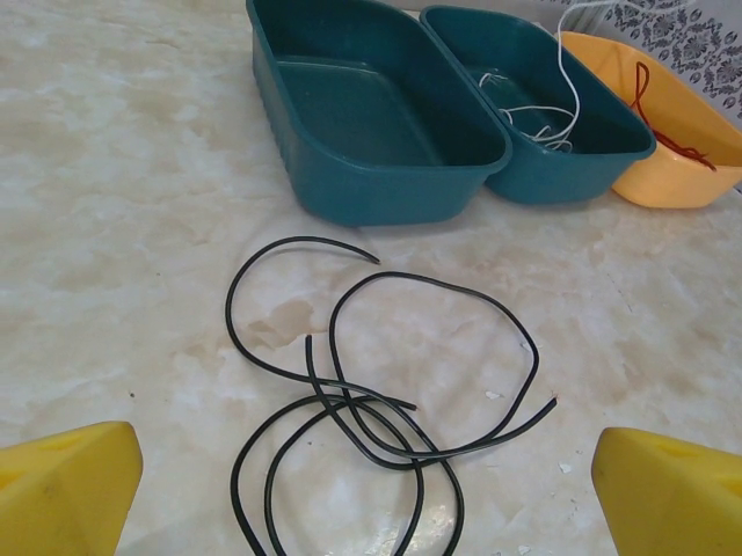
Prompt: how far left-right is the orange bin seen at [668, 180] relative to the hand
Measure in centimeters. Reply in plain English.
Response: The TCP must translate sideways to align with the orange bin seen at [668, 180], by 27.9 centimeters right.

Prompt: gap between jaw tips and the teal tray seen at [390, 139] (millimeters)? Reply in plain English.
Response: The gap between the jaw tips and the teal tray seen at [390, 139] is about 347 millimeters.

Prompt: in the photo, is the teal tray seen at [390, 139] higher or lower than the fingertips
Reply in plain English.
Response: The teal tray seen at [390, 139] is higher in the photo.

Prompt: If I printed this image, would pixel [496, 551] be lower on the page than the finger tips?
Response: Yes.

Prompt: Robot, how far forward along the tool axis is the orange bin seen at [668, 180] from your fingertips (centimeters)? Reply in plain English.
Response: Counting only the direction the gripper points, the orange bin seen at [668, 180] is ahead of the jaw tips by 34.9 centimeters.

